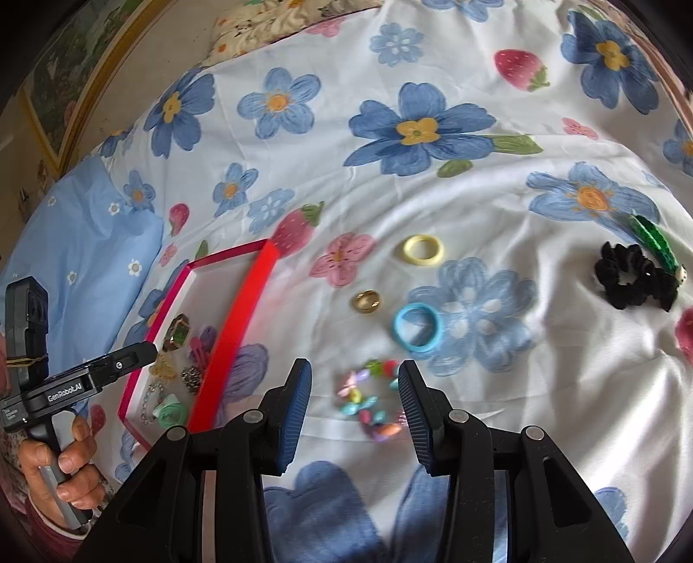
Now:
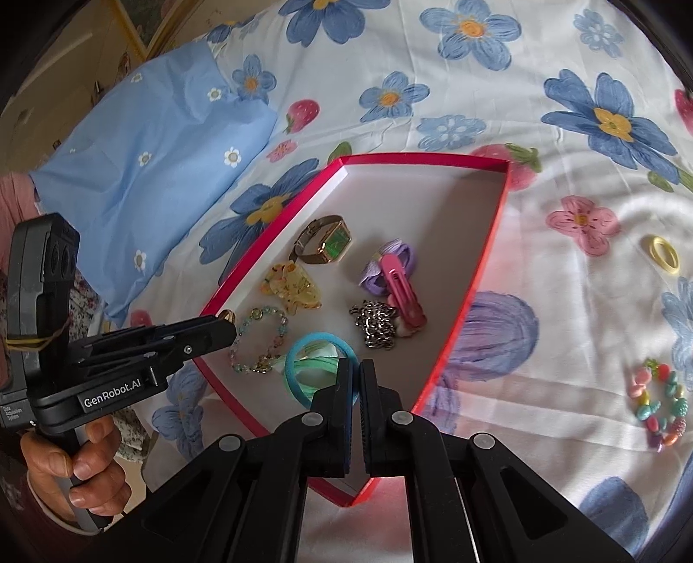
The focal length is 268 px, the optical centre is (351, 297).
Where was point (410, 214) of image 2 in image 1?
[219, 301]
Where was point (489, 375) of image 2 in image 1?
[241, 398]
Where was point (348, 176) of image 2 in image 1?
[197, 276]
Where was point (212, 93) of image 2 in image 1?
[112, 208]
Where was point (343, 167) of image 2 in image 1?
[191, 271]
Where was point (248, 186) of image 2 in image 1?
[149, 292]
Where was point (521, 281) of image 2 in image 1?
[267, 331]
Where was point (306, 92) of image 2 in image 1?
[177, 196]
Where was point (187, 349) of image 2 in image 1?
moved
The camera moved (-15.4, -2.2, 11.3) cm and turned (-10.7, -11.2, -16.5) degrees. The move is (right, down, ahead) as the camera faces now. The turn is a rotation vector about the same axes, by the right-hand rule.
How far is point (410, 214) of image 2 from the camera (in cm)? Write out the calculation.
Same point in image 1: (219, 301)
Lens distortion: too large to triangulate
Depth by eye: about 23.7 cm
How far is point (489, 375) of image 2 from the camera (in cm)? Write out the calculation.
Same point in image 1: (241, 398)
Lens distortion: too large to triangulate
Depth by eye: about 13.6 cm
